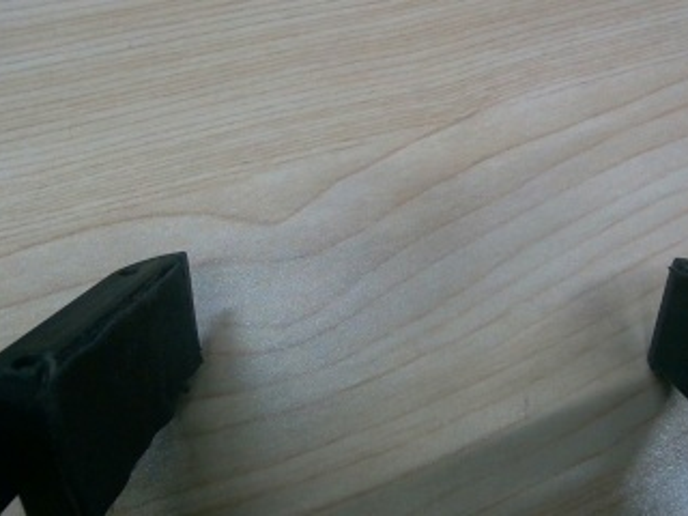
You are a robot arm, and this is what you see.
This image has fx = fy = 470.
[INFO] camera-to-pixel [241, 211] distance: 11.4 cm
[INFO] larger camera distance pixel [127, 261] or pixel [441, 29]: pixel [441, 29]
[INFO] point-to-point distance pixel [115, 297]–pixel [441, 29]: 11.5 cm
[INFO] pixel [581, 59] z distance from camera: 12.7 cm
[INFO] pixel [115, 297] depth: 7.0 cm
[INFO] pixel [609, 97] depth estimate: 12.1 cm
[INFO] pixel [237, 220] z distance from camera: 11.4 cm
